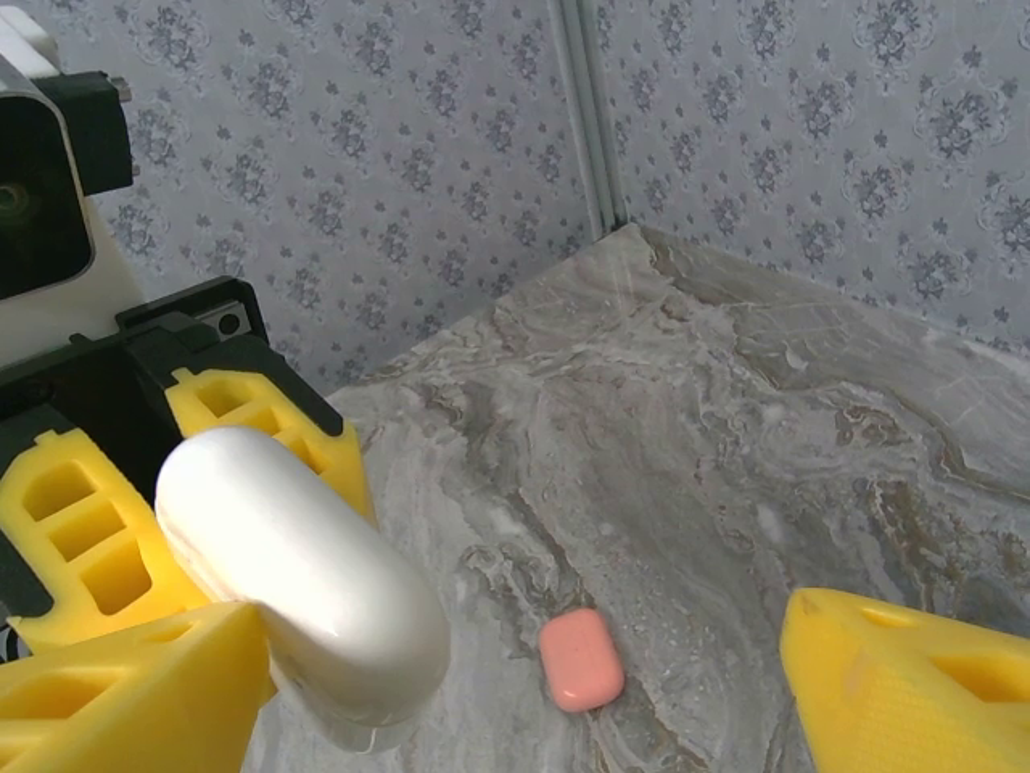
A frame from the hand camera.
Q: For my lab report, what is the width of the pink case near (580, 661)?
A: 4.5 cm
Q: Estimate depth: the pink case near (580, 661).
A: 37.4 cm
